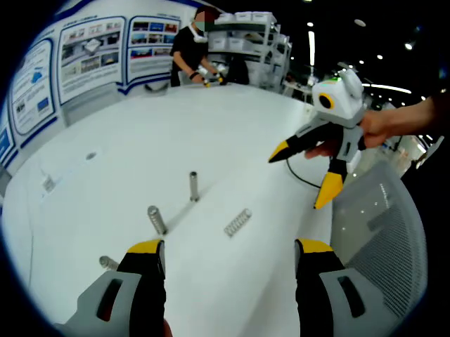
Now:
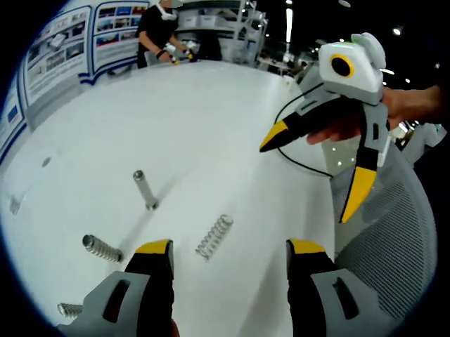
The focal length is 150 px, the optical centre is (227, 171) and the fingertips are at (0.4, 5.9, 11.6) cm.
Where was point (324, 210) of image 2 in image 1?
[320, 217]
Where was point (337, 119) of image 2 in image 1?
[326, 139]
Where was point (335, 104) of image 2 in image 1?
[324, 128]
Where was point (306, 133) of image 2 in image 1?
[303, 150]
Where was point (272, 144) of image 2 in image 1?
[277, 157]
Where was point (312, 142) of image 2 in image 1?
[308, 157]
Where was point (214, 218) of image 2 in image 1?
[239, 210]
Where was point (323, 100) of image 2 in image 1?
[315, 125]
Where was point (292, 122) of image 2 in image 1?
[292, 142]
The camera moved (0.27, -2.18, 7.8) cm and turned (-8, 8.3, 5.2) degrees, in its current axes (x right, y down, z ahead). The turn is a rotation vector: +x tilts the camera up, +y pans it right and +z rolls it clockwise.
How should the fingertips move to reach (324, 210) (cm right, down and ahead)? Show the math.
Match in image 1: (320, 217)
Lens distortion: too large to triangulate
Depth ≈ 19.3 cm
Right of the camera ≈ 15.2 cm
Down from the camera ≈ 6.1 cm
Offset = (right, down, depth) - fingertips = (15.2, 6.1, 19.3) - (0.4, 5.9, 11.6) = (14.8, 0.2, 7.7) cm
Between the fingers? no
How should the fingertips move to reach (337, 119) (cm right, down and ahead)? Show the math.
Match in image 1: (326, 139)
Lens distortion: too large to triangulate
Depth ≈ 14.2 cm
Right of the camera ≈ 13.8 cm
Down from the camera ≈ -6.7 cm
Offset = (right, down, depth) - fingertips = (13.8, -6.7, 14.2) - (0.4, 5.9, 11.6) = (13.4, -12.6, 2.6) cm
Between the fingers? no
